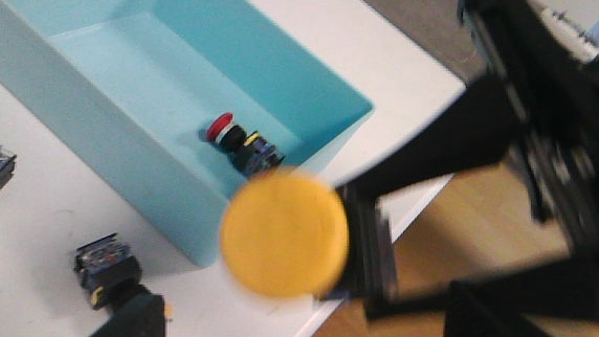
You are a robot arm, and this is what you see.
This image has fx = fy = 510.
Q: I'd like the distance from the camera to the yellow button.
Options: 25.8 cm | 13.5 cm
A: 13.5 cm
Q: I'd like the distance from the camera to the box.
Options: 12.7 cm | 27.0 cm | 57.6 cm
A: 57.6 cm
Q: Would you say the yellow button is wider than 7.3 cm?
Options: No | Yes
A: No
